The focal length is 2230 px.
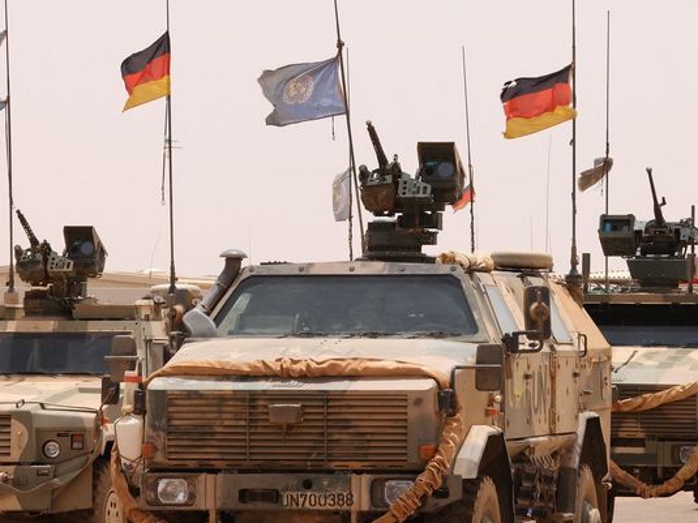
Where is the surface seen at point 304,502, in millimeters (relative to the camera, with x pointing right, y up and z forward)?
(-227, -1236, 11449)

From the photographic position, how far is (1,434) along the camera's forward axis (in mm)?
16167

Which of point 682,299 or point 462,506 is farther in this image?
point 682,299

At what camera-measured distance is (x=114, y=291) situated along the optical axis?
3201 cm

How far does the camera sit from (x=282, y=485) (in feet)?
37.7

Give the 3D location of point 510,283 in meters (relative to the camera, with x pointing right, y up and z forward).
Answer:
(1.03, -0.14, 14.13)

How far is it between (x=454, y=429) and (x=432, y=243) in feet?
11.5

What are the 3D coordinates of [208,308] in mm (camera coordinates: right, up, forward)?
(-826, -275, 13132)

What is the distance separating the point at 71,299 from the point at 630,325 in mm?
5038

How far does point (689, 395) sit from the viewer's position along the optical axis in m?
18.2

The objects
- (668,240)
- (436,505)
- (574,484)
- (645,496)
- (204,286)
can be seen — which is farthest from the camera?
(204,286)

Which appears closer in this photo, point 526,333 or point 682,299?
point 526,333

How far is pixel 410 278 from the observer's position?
13.1 metres

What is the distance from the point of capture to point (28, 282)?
1968 centimetres

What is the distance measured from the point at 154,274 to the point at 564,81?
18.8 m

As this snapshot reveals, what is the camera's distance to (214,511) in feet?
37.9

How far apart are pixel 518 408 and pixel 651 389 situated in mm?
5726

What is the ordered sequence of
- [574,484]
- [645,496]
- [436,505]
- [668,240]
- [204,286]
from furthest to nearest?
[204,286] > [668,240] > [645,496] > [574,484] > [436,505]

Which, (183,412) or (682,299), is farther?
(682,299)

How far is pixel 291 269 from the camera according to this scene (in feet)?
43.7

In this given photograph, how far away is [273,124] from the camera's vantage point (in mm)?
23823

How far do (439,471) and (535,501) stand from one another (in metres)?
2.09

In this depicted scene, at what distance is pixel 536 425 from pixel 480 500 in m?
1.68
